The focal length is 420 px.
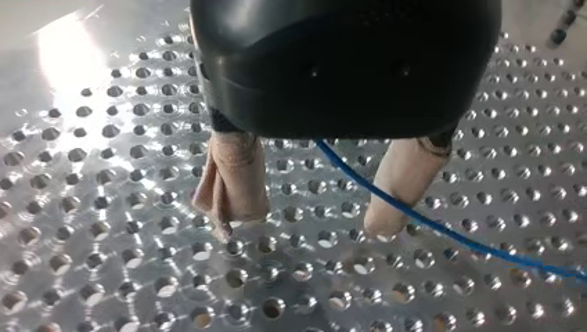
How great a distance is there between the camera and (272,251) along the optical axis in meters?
0.19

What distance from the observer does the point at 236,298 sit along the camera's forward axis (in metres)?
0.17

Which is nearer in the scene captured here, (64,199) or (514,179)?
(64,199)

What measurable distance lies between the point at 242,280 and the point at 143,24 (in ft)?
0.59

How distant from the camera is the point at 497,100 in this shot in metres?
0.26

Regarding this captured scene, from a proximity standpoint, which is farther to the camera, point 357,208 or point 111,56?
point 111,56

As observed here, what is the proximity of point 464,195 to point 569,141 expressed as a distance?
0.276 feet

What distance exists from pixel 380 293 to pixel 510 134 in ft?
0.43

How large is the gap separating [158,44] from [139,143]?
0.249ft

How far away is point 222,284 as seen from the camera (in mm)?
176

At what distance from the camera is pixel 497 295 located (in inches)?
7.34

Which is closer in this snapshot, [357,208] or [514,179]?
[357,208]

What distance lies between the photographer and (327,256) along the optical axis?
18.8cm

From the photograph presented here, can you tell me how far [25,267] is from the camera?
0.561 ft

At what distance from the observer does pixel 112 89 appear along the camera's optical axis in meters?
0.23

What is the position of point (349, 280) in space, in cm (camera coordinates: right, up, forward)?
(2.2, -4.4, 18.3)

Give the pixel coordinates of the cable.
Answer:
(443,228)

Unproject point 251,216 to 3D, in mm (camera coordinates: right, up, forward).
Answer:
(-17, -13, 150)
